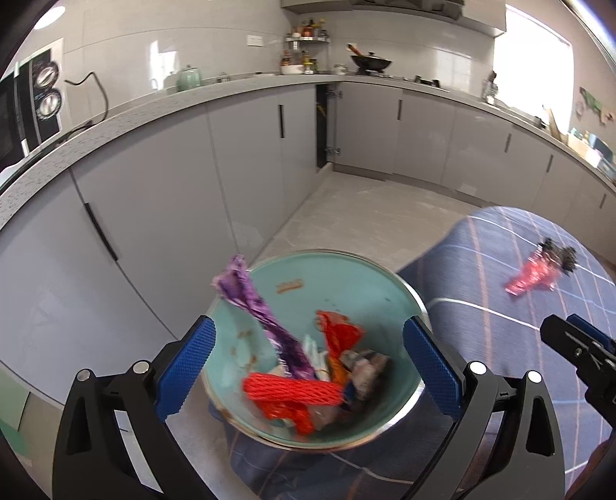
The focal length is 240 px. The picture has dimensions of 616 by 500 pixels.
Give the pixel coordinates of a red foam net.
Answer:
(292, 390)

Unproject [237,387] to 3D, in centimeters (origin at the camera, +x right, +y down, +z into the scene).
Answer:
(-7.8, 15.0, 22.5)

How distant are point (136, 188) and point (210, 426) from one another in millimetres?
696

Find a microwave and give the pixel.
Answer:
(38, 103)

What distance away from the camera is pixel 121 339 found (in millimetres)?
430

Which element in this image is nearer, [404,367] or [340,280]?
[404,367]

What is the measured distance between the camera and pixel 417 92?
3.802 ft

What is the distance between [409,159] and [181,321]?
5.494 feet

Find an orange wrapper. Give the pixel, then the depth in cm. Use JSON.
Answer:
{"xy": [338, 330], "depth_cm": 33.5}

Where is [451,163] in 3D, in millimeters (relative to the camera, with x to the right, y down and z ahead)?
(1016, -635, 1377)

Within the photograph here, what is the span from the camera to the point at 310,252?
0.286 meters

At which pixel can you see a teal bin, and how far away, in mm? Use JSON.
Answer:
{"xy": [346, 277], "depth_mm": 297}

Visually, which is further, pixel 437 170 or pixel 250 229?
pixel 437 170

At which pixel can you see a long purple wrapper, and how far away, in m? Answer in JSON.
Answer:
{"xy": [261, 311], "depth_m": 0.247}

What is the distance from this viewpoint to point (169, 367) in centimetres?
6.6

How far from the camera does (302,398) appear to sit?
225mm

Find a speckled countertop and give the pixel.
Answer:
[115, 120]

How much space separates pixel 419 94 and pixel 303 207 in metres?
1.097

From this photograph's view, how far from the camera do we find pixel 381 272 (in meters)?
0.260

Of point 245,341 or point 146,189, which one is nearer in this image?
point 245,341

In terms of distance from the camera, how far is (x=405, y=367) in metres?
0.218

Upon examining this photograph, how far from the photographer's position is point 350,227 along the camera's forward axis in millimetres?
1299

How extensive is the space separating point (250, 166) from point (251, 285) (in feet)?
2.179
